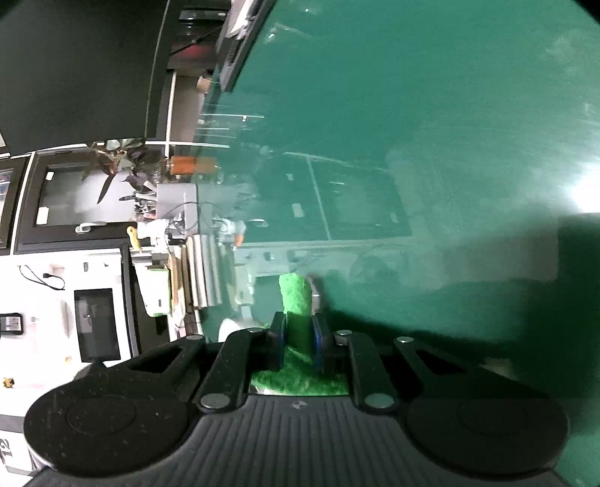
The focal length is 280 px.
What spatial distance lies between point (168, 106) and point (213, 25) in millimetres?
942

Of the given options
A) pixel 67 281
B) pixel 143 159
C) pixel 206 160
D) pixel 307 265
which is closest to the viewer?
pixel 307 265

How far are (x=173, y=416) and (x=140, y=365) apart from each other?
0.077ft

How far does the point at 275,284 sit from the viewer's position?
0.242 metres

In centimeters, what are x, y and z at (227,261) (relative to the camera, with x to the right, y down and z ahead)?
(-9.3, 0.8, 37.0)

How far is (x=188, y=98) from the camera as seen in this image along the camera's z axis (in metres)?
1.639

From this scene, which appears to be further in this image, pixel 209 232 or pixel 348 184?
pixel 209 232

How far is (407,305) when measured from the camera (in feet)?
0.398

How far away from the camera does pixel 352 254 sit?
0.154 m

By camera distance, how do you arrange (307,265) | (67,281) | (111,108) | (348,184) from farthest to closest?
(67,281), (111,108), (307,265), (348,184)

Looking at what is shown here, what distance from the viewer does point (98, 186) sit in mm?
1159

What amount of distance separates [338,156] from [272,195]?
0.093 metres

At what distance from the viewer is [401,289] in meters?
0.125

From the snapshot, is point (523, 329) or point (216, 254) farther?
point (216, 254)

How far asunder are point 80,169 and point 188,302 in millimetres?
1204

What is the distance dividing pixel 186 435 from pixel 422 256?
0.109 meters

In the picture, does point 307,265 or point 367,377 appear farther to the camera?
point 307,265

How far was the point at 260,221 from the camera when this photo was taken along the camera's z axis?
0.266 m

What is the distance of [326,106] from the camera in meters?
0.166

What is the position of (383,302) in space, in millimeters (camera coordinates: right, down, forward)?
(44, 24, 135)

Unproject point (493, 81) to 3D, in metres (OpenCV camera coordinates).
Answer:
(0.076, -0.067, 0.071)

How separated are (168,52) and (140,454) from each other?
1.430 feet

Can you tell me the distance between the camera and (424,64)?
98 millimetres
